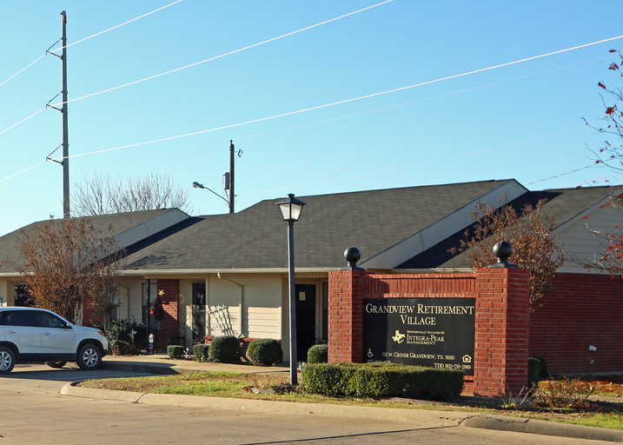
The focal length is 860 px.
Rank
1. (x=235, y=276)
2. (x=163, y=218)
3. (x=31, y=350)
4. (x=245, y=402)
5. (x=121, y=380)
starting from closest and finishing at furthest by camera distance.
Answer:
(x=245, y=402) < (x=121, y=380) < (x=31, y=350) < (x=235, y=276) < (x=163, y=218)

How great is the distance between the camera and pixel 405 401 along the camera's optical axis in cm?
1369

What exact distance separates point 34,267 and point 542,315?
16.6m

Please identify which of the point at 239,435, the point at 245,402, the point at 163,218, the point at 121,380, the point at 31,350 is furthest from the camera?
the point at 163,218

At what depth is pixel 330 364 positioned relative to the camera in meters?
14.9

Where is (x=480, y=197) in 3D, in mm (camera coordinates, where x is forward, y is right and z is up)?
(25326, 4920, 712)

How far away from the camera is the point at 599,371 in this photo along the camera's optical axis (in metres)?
21.6

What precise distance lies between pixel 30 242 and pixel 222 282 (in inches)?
343

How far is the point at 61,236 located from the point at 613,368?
1766cm

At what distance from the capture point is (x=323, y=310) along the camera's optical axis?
2457cm

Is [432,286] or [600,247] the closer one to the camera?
[432,286]

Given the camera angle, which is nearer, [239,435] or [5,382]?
[239,435]

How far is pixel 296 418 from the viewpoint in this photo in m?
12.8

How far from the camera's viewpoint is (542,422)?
453 inches

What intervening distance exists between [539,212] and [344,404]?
10.3 meters

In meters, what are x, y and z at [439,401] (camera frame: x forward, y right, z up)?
(13.73, 2.04, -2.85)

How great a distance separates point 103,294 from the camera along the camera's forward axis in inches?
1110

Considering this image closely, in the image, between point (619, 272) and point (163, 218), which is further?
point (163, 218)

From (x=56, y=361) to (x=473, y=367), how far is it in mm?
12158

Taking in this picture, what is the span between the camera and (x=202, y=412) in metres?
13.7

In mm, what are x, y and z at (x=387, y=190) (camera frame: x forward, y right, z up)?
(29627, 2579, 1079)

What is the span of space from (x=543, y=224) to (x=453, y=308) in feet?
23.4

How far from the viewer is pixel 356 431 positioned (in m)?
11.6
